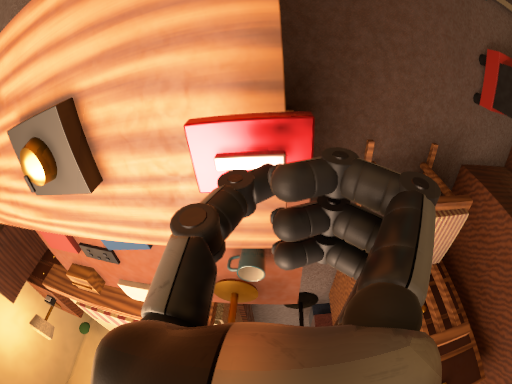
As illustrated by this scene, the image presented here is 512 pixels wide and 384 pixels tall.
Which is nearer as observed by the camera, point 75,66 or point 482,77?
point 75,66

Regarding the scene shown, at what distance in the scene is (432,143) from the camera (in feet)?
3.304

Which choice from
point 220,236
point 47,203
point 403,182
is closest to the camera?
point 403,182

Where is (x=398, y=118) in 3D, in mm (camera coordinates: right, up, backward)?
(730, 377, -966)

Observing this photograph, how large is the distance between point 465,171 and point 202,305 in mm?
1681

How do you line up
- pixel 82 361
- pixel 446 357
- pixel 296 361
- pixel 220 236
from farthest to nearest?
pixel 82 361 → pixel 446 357 → pixel 220 236 → pixel 296 361

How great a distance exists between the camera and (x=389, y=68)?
2.714 feet

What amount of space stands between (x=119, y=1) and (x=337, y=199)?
0.290 meters

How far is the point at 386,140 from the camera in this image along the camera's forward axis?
3.432 ft

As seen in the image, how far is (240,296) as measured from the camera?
91.2 centimetres

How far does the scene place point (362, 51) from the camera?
31.60 inches

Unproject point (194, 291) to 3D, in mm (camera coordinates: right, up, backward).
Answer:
(-20, -33, -68)

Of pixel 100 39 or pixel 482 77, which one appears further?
pixel 482 77

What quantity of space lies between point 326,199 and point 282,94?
0.160 meters

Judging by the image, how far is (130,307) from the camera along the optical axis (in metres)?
1.076

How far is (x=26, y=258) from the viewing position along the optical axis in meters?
1.475

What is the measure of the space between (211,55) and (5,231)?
272.0cm

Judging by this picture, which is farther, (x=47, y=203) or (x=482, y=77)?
(x=482, y=77)

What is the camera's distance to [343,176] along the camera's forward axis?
82 millimetres

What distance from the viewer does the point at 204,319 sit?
0.065 meters

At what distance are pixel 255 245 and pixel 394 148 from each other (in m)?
1.083

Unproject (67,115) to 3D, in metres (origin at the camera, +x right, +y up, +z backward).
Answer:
(-0.251, 0.102, -0.218)

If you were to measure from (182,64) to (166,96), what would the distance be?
4.2 centimetres
